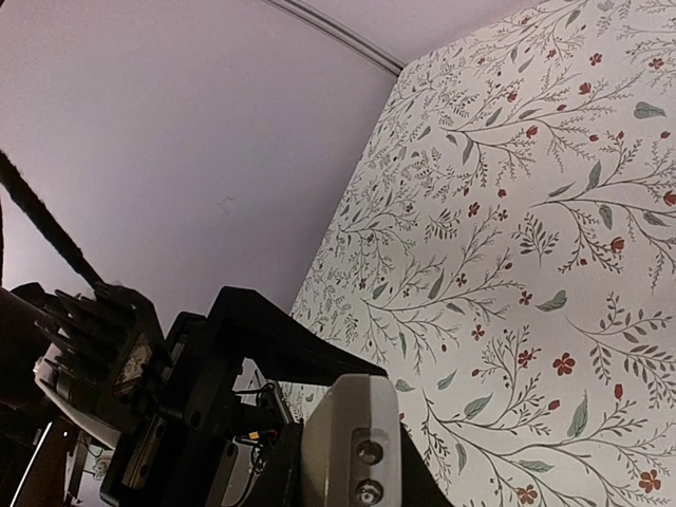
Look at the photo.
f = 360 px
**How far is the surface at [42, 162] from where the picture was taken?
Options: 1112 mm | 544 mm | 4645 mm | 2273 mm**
544 mm

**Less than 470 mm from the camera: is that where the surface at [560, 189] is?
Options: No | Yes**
Yes

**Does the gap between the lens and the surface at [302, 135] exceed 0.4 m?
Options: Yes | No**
Yes

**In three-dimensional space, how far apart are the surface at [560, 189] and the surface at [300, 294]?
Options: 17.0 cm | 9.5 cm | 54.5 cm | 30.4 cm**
54.5 cm

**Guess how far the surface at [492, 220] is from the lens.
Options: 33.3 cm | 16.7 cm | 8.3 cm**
33.3 cm

